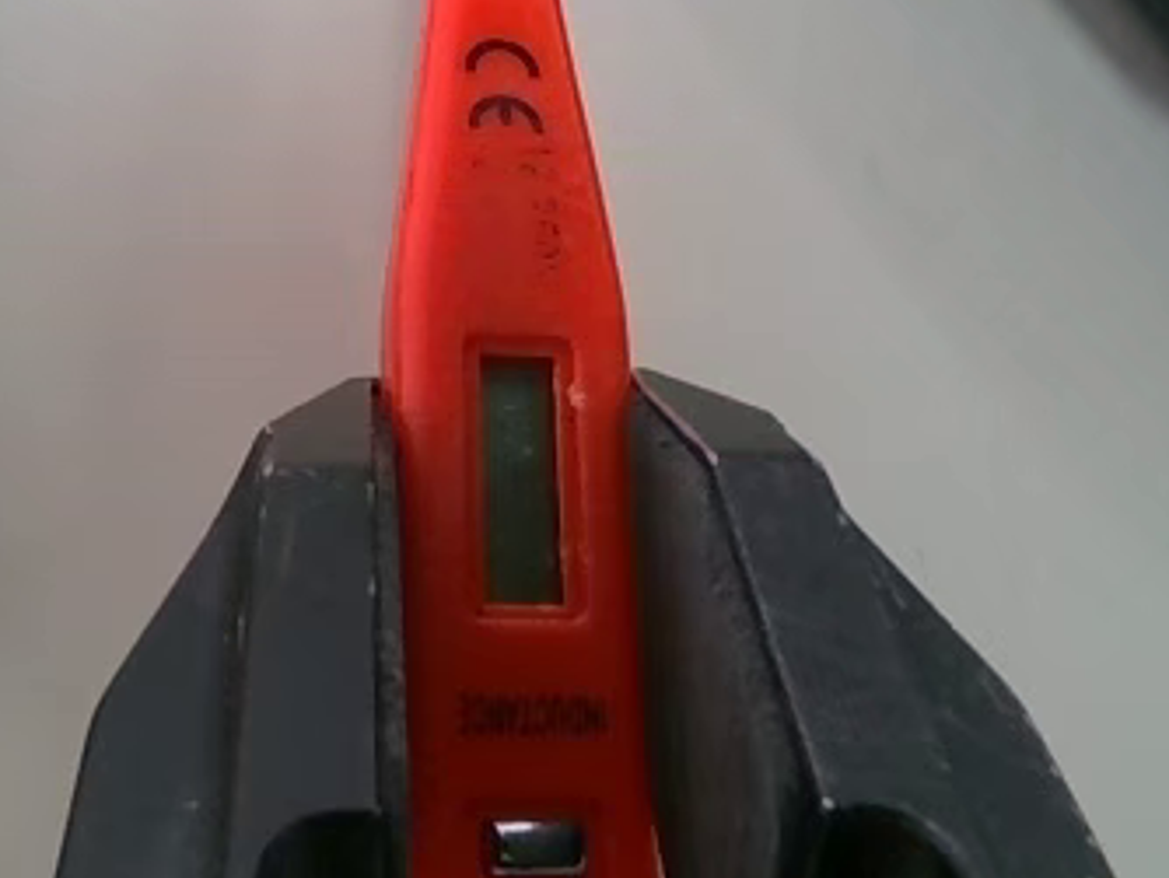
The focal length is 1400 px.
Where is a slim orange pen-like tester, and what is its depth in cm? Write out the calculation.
Pixel: (491, 386)
Edge pixels: (382, 390), (627, 382)
Size in pixels = sqrt((627 - 382)**2 + (390 - 382)**2) = 245 px
Real size ~ 1.6 cm
Distance from the camera = focal length * real size / size in pixels = 1400 * 1.6 / 245 = 9.1 cm
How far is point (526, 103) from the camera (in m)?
0.10
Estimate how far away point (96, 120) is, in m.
0.11
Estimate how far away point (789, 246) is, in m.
0.11
